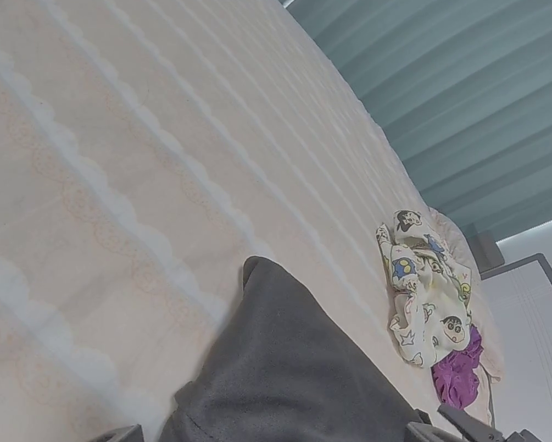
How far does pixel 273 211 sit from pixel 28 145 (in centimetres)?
20.0

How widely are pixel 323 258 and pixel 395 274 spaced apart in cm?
17.0

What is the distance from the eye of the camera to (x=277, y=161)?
0.329 metres

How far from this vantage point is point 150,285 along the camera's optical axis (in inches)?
5.75

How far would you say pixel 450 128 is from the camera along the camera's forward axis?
4.573 ft

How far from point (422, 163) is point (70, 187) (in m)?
1.703

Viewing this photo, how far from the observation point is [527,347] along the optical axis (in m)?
0.815

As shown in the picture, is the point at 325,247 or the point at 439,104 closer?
the point at 325,247

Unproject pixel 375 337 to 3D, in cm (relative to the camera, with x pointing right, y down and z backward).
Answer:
(12.0, 13.4, -30.7)

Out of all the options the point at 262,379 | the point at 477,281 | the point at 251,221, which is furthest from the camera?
the point at 477,281

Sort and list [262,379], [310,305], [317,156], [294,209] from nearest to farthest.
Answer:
[262,379] → [310,305] → [294,209] → [317,156]

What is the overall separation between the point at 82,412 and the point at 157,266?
0.285 ft

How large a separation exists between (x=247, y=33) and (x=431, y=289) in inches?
22.56

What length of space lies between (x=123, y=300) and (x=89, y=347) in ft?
0.098

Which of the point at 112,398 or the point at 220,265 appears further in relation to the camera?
the point at 220,265

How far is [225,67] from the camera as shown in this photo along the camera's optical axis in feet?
1.187

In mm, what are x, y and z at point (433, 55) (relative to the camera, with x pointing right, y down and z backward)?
(767, -861, -1272)

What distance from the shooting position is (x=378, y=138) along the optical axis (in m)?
1.030

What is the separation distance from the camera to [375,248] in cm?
44.4

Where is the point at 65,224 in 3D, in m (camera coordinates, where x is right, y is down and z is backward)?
(-0.108, -0.004, -0.127)

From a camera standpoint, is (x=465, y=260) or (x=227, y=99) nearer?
(x=227, y=99)

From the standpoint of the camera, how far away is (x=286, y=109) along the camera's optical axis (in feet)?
1.447

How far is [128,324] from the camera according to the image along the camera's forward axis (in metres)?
0.125
